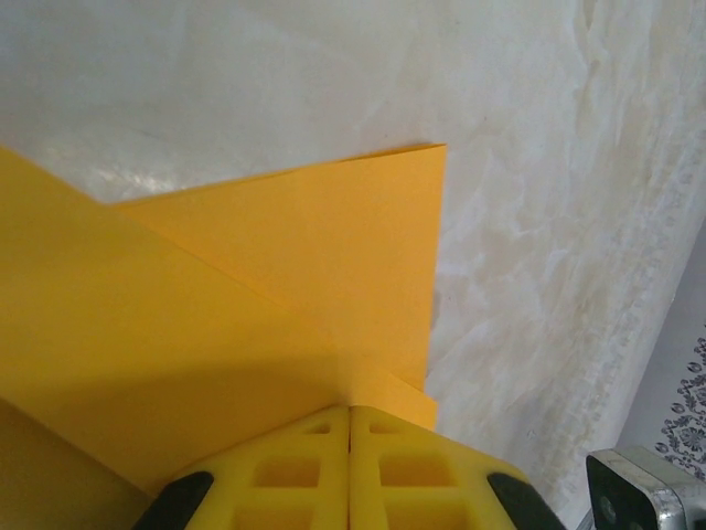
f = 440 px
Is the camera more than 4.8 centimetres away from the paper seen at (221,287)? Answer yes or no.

Yes.

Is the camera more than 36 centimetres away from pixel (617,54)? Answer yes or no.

No.

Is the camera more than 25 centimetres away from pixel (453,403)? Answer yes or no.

No.

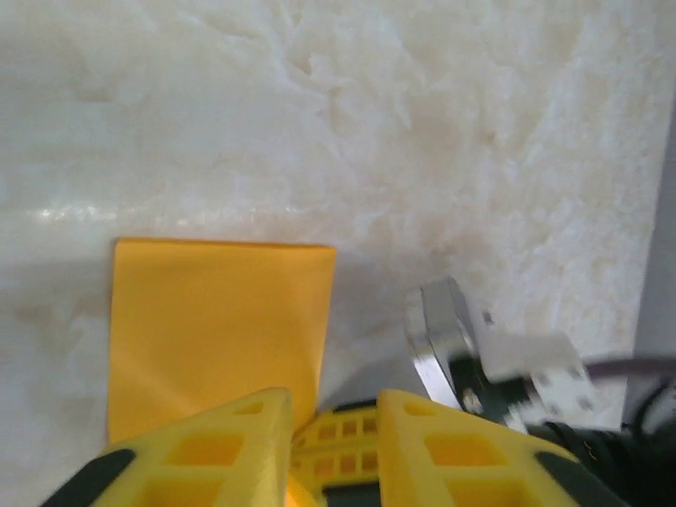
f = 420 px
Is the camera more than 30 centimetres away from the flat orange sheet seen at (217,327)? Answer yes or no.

No.

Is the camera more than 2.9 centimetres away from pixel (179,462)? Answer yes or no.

Yes.

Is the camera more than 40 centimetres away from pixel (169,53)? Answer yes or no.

No.

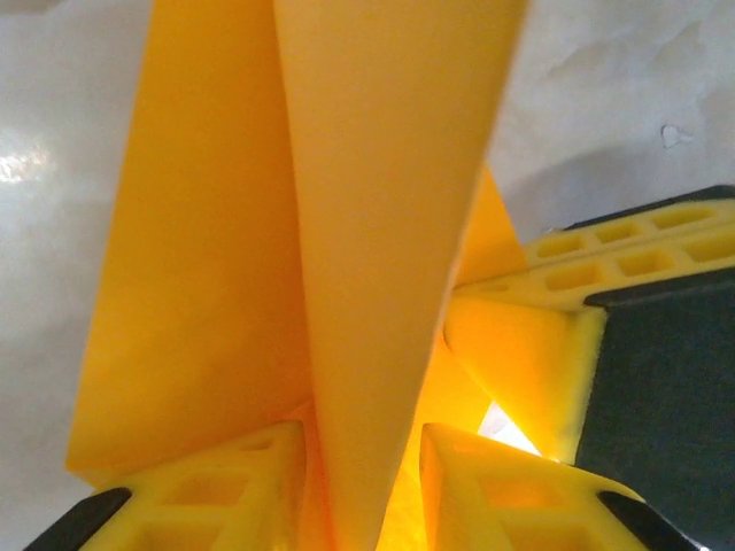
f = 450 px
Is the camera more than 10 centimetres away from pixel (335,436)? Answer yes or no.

No.

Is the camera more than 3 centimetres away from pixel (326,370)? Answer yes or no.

Yes.

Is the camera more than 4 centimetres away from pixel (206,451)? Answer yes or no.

Yes.

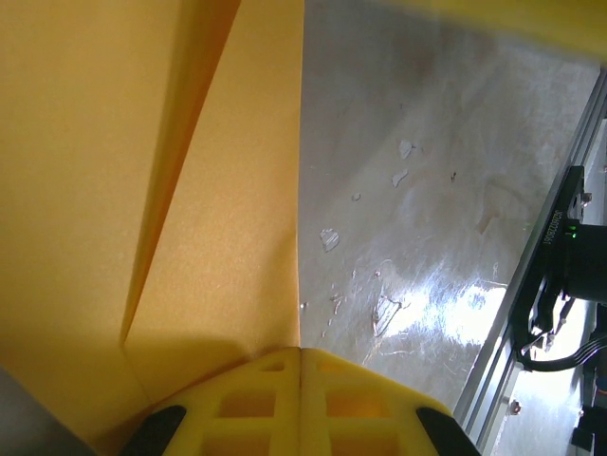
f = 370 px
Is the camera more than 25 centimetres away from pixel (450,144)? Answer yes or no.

No.

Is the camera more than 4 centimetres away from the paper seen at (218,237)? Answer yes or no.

Yes.

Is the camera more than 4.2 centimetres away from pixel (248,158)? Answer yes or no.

Yes.

